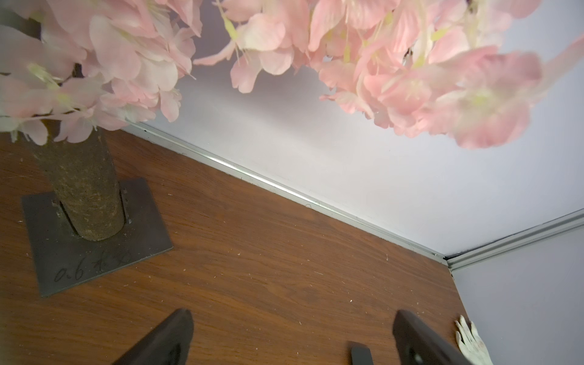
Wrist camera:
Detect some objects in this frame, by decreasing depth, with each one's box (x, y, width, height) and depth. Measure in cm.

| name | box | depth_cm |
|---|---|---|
| white glove | [455, 316, 38, 49] | 51.5 |
| pink artificial blossom tree | [0, 0, 584, 148] | 9.0 |

